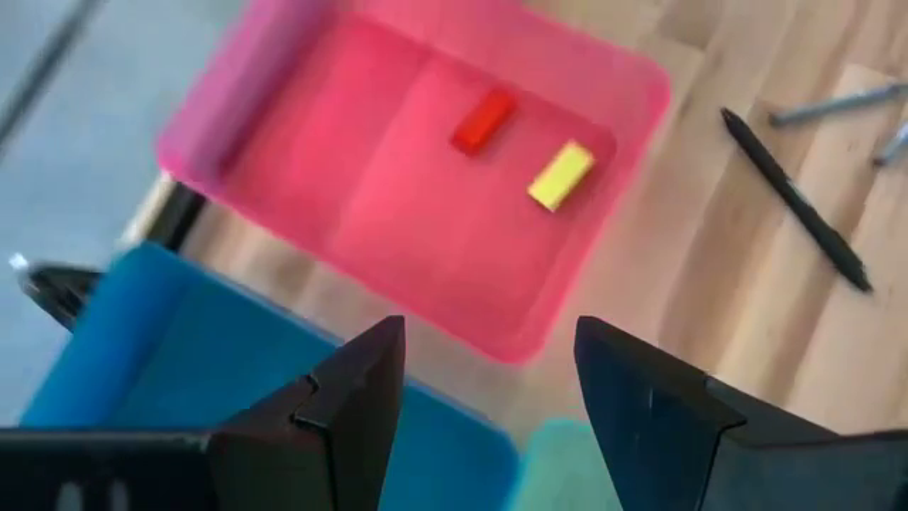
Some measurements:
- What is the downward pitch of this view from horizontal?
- 78°
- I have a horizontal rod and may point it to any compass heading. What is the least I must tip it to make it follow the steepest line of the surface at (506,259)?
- 1°
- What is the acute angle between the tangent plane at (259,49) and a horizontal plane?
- 87°
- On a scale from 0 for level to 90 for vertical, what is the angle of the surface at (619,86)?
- 89°
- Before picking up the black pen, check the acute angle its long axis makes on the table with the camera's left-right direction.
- 60°
